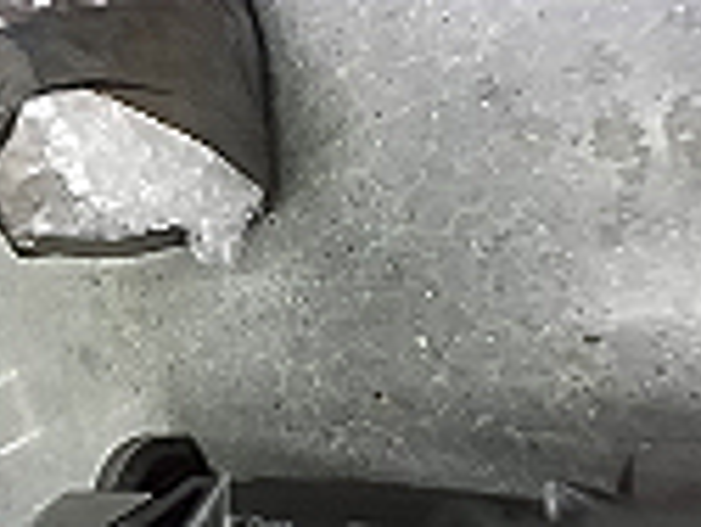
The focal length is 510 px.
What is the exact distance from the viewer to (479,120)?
15.08 inches

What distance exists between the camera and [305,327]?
0.518 m

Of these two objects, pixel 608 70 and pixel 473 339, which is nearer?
pixel 608 70

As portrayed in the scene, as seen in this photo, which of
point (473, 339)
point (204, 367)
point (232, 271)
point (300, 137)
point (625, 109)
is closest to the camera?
point (625, 109)

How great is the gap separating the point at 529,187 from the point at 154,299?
0.489 m

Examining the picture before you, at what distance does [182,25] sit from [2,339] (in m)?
0.895

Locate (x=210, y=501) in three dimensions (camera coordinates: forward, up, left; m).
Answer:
(0.125, -0.060, 0.035)

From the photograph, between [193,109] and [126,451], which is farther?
[126,451]

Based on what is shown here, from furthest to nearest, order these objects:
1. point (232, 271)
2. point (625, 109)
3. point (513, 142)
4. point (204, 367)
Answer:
point (204, 367), point (232, 271), point (513, 142), point (625, 109)

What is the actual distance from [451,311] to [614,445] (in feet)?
0.492

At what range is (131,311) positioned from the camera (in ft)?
2.264

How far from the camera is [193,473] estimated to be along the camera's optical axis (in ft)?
2.082

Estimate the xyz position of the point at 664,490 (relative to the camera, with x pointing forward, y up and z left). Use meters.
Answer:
(0.280, -0.121, -0.167)

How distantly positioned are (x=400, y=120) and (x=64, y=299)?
0.651 meters

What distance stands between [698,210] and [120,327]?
682mm

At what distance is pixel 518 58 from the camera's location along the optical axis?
360mm

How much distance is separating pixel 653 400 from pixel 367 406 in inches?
9.40

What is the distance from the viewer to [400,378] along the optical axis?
1.536ft

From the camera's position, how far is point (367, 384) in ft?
1.609

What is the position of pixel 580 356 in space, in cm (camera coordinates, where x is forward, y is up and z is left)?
(38.0, -6.8, -16.7)

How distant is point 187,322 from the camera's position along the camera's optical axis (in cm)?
62.4

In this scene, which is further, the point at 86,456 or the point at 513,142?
the point at 86,456

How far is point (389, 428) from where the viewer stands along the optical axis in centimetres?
48.8
